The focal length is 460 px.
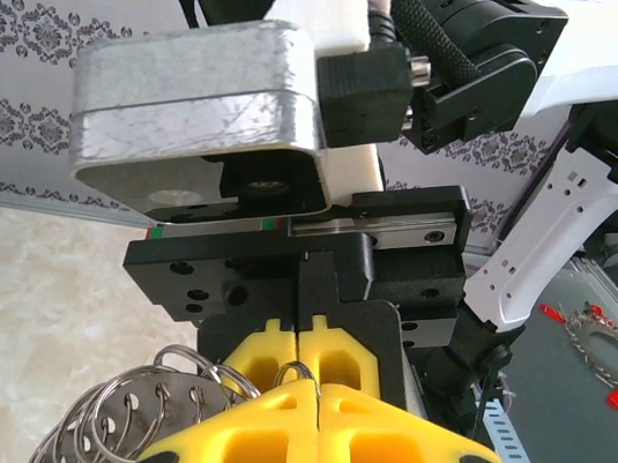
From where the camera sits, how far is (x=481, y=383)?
0.570 metres

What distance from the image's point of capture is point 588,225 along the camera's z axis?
0.400 metres

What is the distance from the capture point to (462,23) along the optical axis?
0.186 metres

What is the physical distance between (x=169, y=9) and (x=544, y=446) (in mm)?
717

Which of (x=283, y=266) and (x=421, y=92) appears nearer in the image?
(x=283, y=266)

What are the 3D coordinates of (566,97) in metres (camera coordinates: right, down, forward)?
(0.143, -0.074, 0.249)

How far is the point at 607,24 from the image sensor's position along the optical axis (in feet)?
0.767

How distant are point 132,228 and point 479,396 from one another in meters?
0.518

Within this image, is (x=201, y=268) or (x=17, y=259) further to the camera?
(x=17, y=259)

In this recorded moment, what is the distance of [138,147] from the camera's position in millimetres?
80

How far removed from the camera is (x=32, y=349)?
0.459 meters

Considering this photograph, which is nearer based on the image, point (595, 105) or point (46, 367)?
point (595, 105)

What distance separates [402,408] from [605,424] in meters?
0.681

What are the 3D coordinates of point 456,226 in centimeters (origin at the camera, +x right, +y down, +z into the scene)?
(4.5, -0.1, 13.8)

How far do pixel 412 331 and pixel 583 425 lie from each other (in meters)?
0.600

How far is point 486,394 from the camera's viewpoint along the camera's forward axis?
53.4cm

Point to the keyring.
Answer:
(92,440)

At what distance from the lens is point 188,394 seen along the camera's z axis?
113mm
